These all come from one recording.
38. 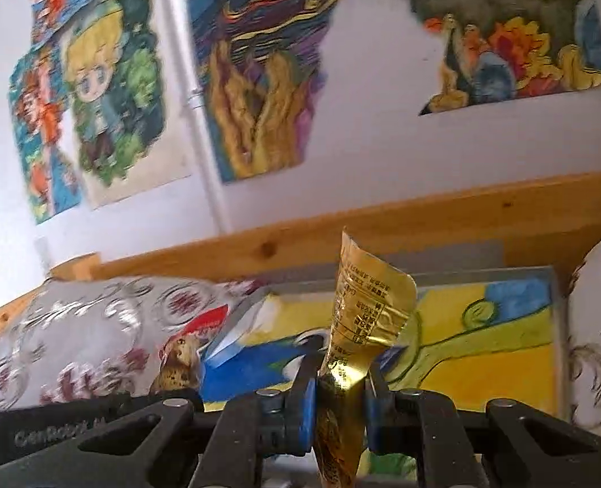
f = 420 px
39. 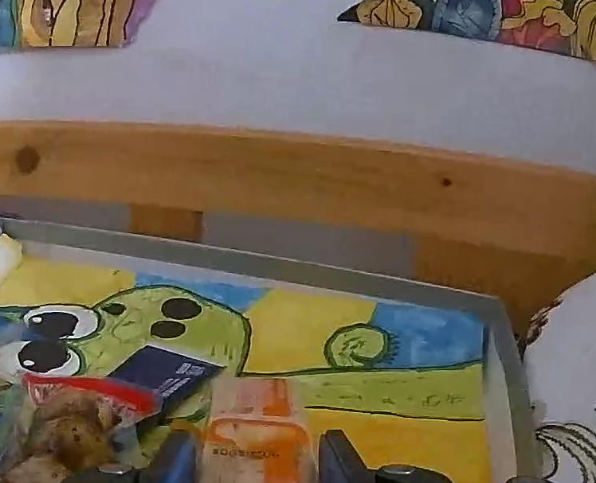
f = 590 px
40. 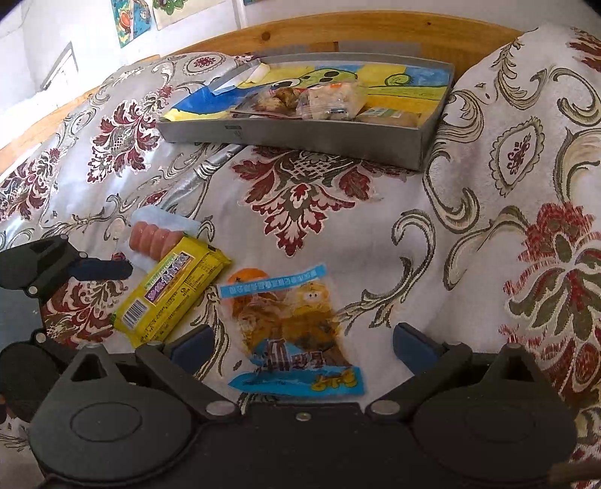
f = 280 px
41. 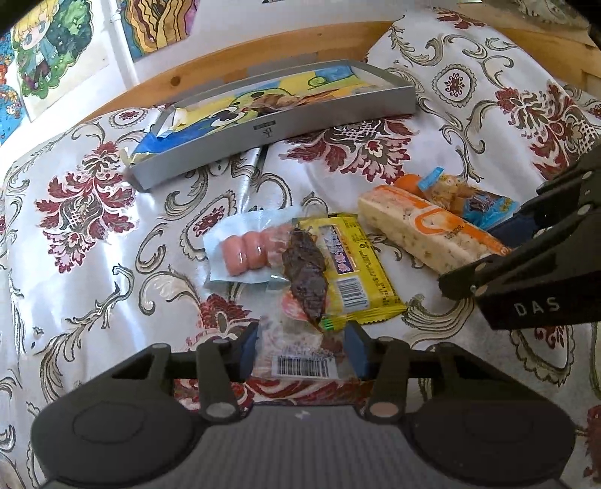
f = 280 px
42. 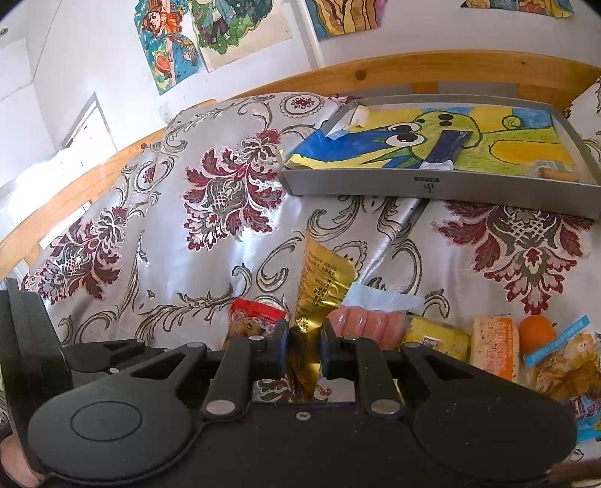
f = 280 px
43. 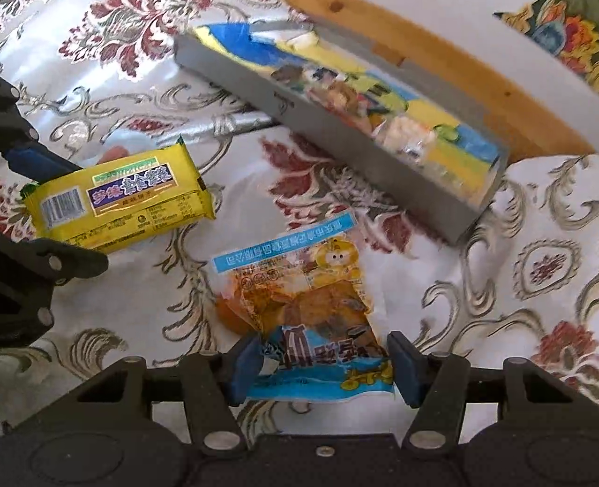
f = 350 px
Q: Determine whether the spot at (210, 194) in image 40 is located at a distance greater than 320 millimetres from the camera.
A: Nope.
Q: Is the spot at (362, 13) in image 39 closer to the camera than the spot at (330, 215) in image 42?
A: Nope.
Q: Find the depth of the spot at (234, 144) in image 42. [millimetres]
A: 382
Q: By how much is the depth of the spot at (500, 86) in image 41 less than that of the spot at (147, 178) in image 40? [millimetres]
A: 133
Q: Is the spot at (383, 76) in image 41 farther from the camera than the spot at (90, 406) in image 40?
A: Yep.
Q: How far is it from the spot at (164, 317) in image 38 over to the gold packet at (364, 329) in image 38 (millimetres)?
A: 393
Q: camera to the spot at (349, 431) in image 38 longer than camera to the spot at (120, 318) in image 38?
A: Nope.
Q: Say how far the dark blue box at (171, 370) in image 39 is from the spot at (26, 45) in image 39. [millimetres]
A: 328
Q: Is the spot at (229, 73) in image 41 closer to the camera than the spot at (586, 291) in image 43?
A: Nope.
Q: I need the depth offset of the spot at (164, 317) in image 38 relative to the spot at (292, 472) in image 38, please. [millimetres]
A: 209
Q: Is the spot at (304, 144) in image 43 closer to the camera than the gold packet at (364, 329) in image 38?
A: Nope.
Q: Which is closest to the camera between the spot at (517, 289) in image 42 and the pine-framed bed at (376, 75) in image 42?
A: spot at (517, 289) in image 42
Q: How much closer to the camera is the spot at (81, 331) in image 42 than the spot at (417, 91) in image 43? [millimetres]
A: 192
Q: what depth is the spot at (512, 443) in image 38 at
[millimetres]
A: 65
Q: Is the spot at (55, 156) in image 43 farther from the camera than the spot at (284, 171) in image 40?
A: Nope.
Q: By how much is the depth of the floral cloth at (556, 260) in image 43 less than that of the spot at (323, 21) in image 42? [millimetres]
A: 180
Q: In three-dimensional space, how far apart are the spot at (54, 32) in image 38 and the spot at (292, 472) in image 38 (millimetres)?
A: 872
